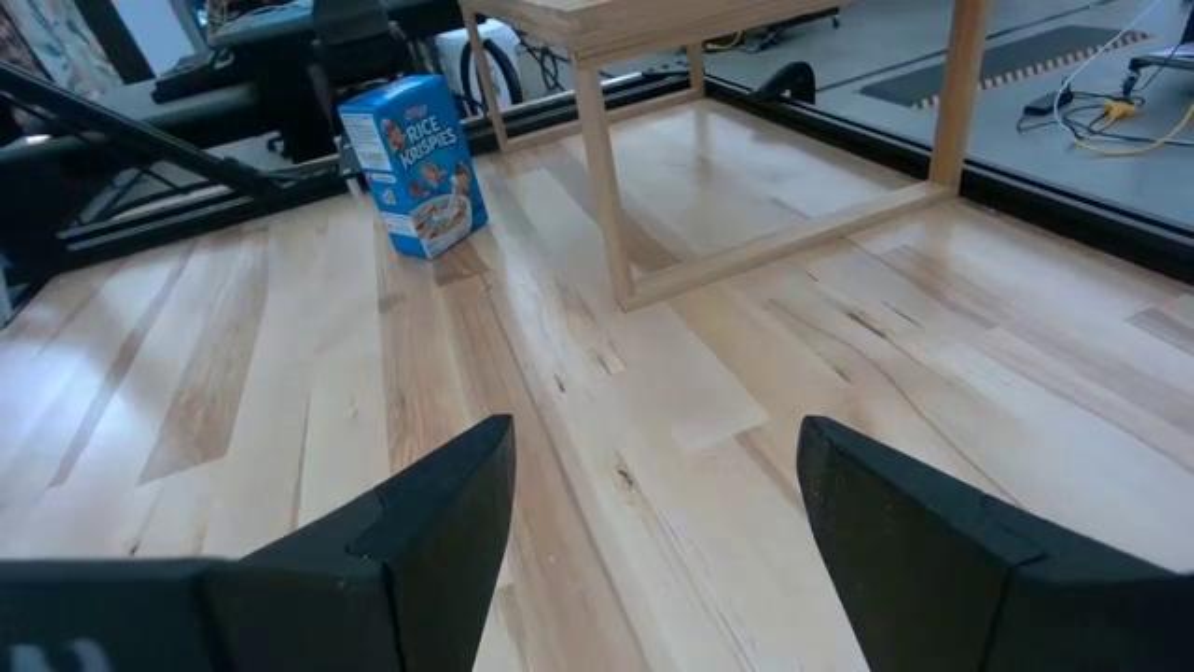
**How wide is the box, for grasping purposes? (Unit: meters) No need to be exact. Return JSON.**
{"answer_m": 0.08}

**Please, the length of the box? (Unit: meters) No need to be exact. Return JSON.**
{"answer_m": 0.13}

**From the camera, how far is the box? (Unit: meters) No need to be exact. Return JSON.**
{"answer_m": 0.43}

